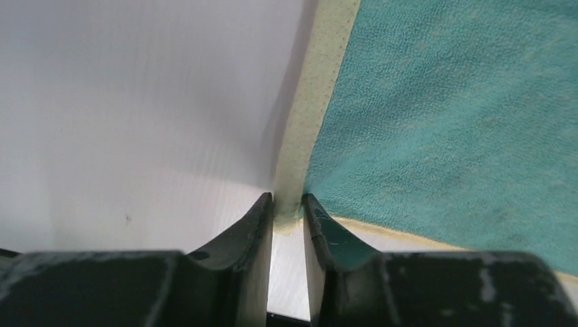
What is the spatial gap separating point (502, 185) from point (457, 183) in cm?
2.4

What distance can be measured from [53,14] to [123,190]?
0.089m

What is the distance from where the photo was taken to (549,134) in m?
0.139

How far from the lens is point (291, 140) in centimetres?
14.5

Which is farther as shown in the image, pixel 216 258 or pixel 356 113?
pixel 356 113

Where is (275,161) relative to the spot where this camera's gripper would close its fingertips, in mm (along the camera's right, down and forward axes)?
(-6, -19, 4)

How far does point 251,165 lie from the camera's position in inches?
6.09

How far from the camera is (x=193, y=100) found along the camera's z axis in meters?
0.141

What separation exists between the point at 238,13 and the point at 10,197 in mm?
171

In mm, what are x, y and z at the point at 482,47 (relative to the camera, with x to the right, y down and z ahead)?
(82, -50, 123)

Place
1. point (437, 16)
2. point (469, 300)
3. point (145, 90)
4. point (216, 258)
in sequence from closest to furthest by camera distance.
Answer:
1. point (469, 300)
2. point (216, 258)
3. point (437, 16)
4. point (145, 90)

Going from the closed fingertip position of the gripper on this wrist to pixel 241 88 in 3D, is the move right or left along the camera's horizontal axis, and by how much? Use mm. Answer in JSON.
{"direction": "left", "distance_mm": 21}

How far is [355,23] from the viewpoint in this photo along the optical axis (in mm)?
122

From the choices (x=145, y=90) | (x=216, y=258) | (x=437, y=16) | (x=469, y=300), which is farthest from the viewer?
(x=145, y=90)

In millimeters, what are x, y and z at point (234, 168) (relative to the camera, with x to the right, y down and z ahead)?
(-30, 2, 156)

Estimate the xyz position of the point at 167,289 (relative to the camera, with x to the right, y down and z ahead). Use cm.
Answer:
(-1.3, 1.3, 3.1)

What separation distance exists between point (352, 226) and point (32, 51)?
0.179 meters

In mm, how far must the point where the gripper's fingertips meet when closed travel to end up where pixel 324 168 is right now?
25

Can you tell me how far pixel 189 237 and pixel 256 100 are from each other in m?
0.095

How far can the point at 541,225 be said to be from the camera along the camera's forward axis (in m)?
0.160

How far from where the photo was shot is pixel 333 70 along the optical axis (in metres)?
0.130

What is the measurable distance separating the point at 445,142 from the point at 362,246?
8.7 centimetres

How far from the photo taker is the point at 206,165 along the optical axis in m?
0.156

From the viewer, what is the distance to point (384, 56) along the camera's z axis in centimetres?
12.6

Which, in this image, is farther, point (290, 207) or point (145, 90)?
point (290, 207)

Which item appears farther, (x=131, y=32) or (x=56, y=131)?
(x=56, y=131)

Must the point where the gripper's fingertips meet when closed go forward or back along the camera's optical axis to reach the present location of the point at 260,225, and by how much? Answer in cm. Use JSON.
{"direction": "back", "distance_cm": 4.9}
